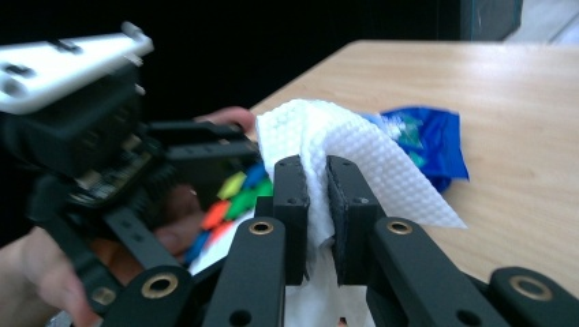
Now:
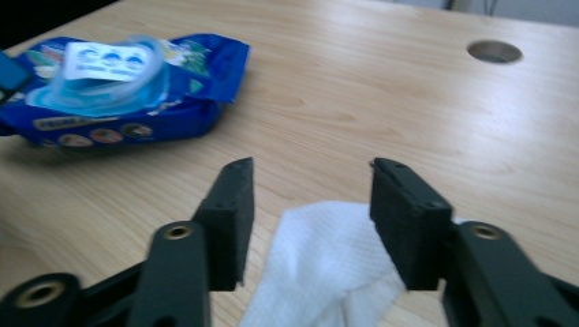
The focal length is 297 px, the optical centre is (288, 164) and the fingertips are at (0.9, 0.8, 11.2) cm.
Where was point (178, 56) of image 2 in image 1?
[394, 130]
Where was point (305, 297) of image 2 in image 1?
out of view
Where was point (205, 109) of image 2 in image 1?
[436, 184]
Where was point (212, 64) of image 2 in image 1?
[424, 135]
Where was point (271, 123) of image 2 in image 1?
[500, 196]
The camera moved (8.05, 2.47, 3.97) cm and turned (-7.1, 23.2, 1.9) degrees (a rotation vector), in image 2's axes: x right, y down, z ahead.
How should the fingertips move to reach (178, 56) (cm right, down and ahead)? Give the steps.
Same point in image 1: (394, 130)
Lens distortion: small
Corrected for the turn = (394, 130) rotated by (7.1, -23.2, -1.9) degrees = (269, 93)
Disparity in x = 269 - 178 = 91 px
Pixels from centre = 269 - 288 = -19 px
Depth = (focal length * move right - pixels from centre * move ahead) / disparity = (297 * 8.05 - (-19) * 3.97) / 91 = (2390.85 - (-75.43)) / 91 = 2466.28 / 91 = 27.1 cm
Right of the camera = (x - centre x) * depth / focal length = (178 - 288) * 27.1 / 297 = -10.0 cm
Down from the camera = (y - centre y) * depth / focal length = (56 - 164) * 27.1 / 297 = -9.9 cm
From the fingertips = (right, down, depth) - fingertips = (-10.0, -9.9, 27.1) - (0.9, 0.8, 11.2) = (-10.9, -10.7, 15.9) cm
Is that point where the fingertips would close? no
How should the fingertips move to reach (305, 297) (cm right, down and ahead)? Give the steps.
Same point in image 1: out of view, so can't triangulate
Depth ~ 15.8 cm
Right of the camera = (x - centre x) * depth / focal length = (305 - 288) * 15.8 / 297 = 0.9 cm
Down from the camera = (y - centre y) * depth / focal length = (297 - 164) * 15.8 / 297 = 7.1 cm
From the fingertips = (right, down, depth) - fingertips = (0.9, 7.1, 15.8) - (0.9, 0.8, 11.2) = (0.0, 6.3, 4.6) cm
Is that point where the fingertips would close? no
